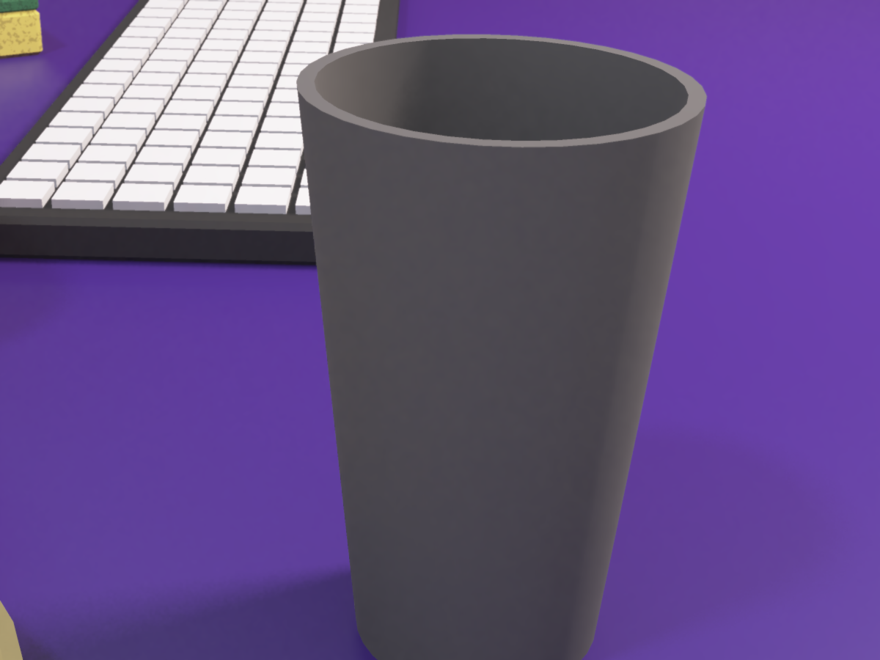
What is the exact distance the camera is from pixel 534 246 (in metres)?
0.220

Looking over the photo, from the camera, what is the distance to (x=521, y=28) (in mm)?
743

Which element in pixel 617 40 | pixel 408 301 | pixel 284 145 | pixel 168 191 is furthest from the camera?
pixel 617 40

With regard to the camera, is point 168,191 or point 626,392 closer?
point 626,392

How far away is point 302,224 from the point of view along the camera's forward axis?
44.5 cm

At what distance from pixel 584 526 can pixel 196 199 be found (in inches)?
9.26

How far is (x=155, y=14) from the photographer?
0.676 metres

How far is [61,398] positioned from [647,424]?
14.9 centimetres

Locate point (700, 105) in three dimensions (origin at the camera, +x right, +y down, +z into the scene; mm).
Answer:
(42, -36, 233)

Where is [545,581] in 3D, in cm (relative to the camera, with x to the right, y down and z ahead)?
(1.9, 4.5, 25.6)

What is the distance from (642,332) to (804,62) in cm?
49.4

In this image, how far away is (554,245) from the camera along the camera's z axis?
220mm

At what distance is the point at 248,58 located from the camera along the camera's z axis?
0.609m

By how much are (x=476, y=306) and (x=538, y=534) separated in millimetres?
48

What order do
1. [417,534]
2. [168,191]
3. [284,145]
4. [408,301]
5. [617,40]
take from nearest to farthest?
1. [408,301]
2. [417,534]
3. [168,191]
4. [284,145]
5. [617,40]

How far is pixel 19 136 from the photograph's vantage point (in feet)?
1.835

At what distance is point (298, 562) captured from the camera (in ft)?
0.998

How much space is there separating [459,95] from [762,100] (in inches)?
15.36

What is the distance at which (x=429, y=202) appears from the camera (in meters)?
0.218

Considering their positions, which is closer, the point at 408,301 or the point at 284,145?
the point at 408,301

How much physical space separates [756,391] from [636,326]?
152 millimetres

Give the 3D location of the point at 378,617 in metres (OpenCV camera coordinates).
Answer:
(-0.012, 0.054, 0.269)
